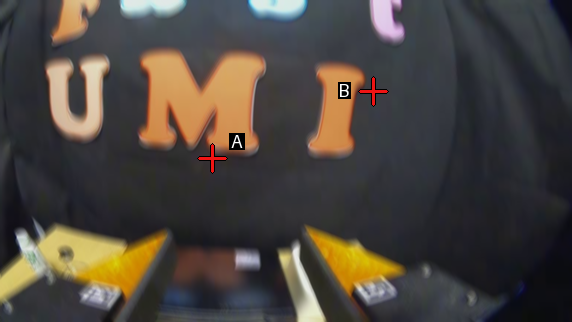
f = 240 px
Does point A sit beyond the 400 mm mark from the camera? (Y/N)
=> Y
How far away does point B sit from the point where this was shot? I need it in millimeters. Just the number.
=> 707
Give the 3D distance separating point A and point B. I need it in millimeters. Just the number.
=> 546
